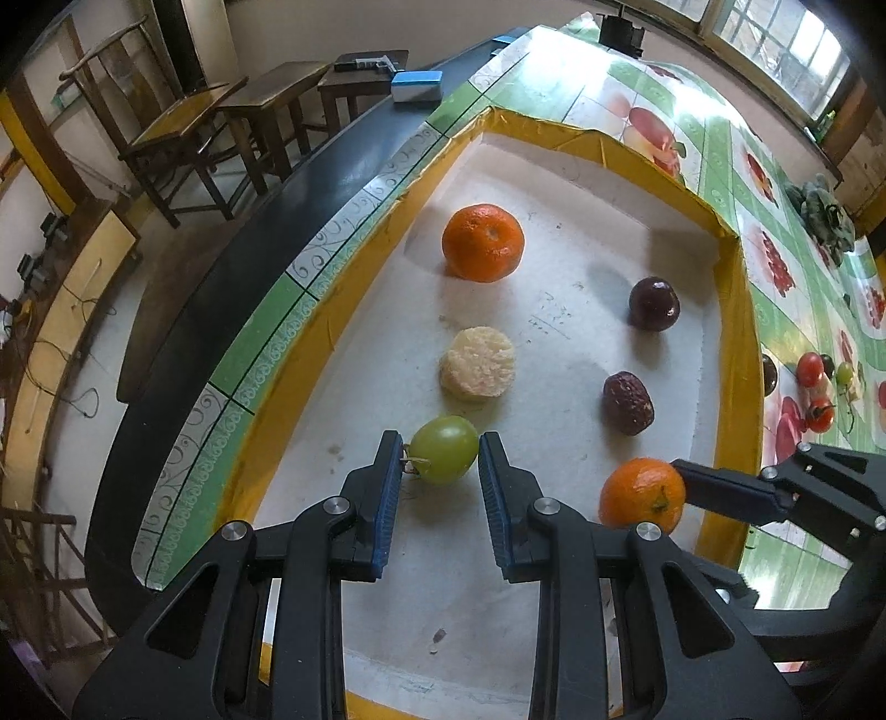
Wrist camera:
Would the green grape at <444, 446> have a bigger row number than the dark glossy round plum-like fruit at <653, 306> in an image array where row 0 is the top?
yes

If objects were handed over in order from the top of the image to the bottom, which of the green grape at <444, 446> or the dark glossy round plum-like fruit at <653, 306> would be handed over first?
the dark glossy round plum-like fruit

For a person standing opposite the camera and facing it, which side of the dark glossy round plum-like fruit at <653, 306> is the green grape at <444, 446> on from their point of view, right or left?
right

Once the image is turned upside down by a half-turn rotation, is the green grape at <444, 446> on the right or left of the dark glossy round plum-like fruit at <653, 306>?
right

